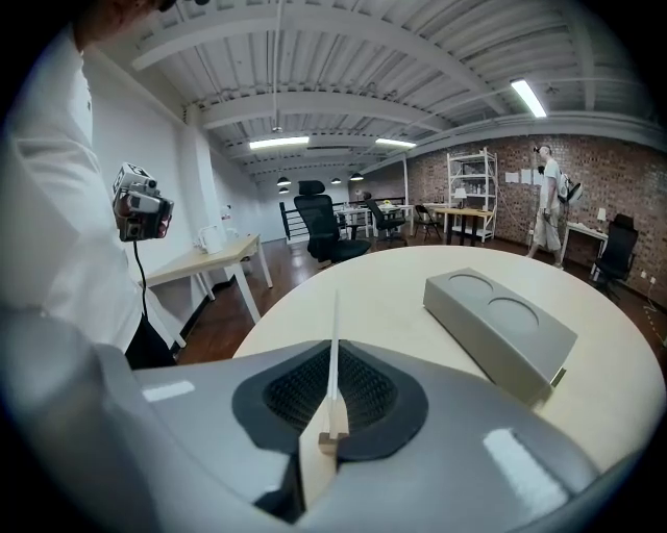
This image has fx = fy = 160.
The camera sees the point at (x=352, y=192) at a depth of 20 feet.
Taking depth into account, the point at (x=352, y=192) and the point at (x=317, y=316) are 21 feet apart.
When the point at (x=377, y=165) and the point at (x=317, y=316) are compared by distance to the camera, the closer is the point at (x=317, y=316).
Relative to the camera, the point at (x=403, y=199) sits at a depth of 16 feet.
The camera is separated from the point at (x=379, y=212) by 10 feet.
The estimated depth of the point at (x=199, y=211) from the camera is 6 feet.
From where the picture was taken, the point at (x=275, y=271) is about 9 feet away.
